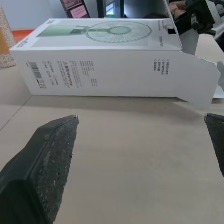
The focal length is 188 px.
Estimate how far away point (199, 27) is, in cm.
30.6
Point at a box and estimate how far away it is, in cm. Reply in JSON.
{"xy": [109, 57], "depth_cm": 26.2}
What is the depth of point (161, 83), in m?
0.286
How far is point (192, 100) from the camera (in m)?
0.291
